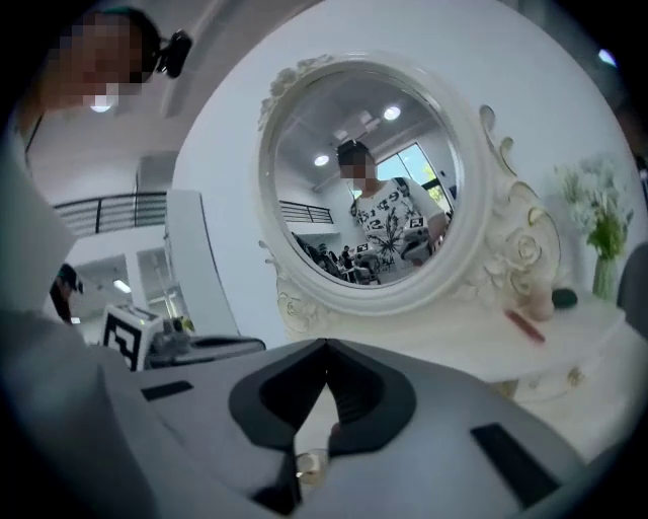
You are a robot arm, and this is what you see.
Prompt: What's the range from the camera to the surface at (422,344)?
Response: about 227 millimeters

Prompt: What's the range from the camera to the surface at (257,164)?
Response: about 397 millimeters

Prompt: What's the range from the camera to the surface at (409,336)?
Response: about 254 millimeters

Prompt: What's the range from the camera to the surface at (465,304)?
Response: about 197 millimeters

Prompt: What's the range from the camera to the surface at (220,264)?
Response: about 790 millimeters

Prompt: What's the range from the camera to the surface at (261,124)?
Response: about 358 millimeters

